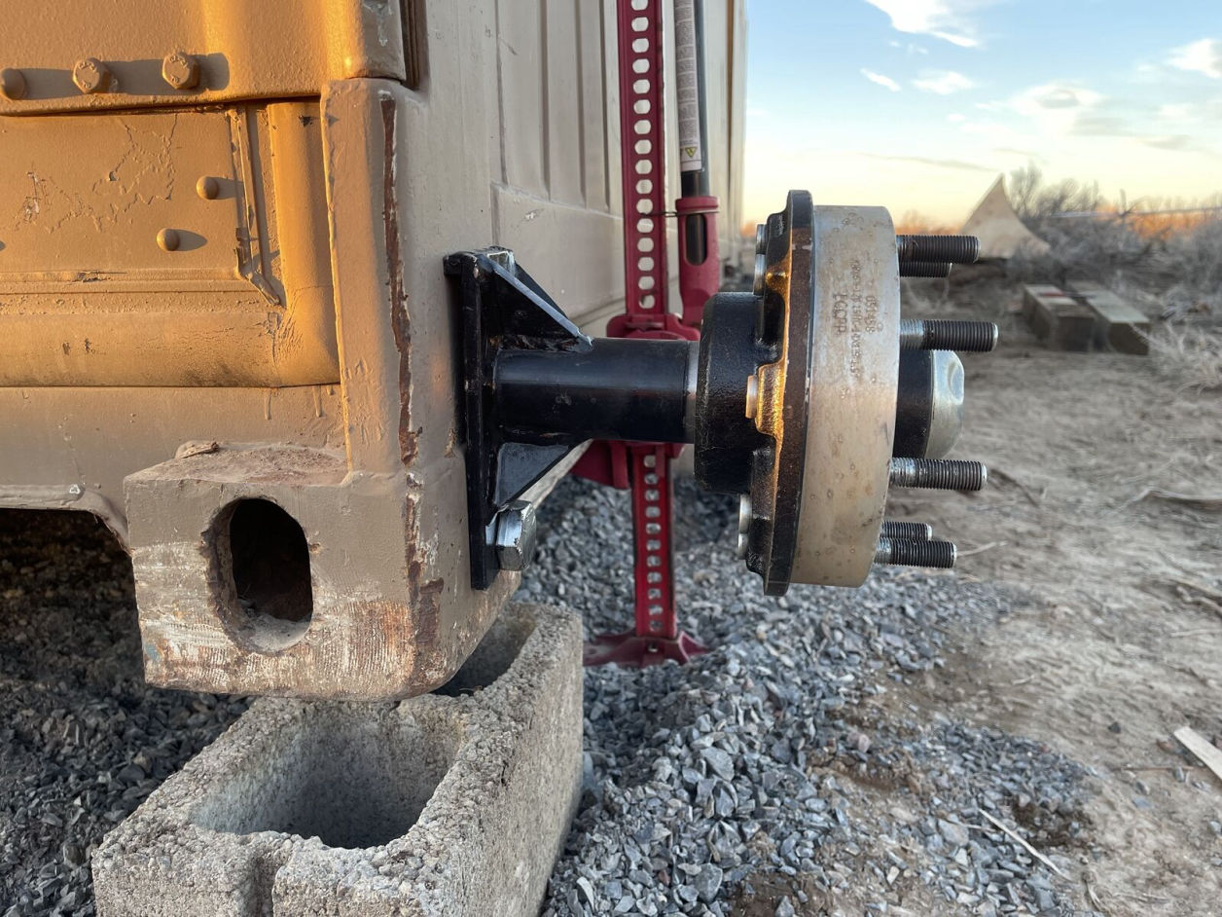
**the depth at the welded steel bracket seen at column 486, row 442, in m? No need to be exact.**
Roughly 0.64 m from the viewpoint.

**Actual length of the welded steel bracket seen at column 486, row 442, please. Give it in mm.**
195 mm end to end.

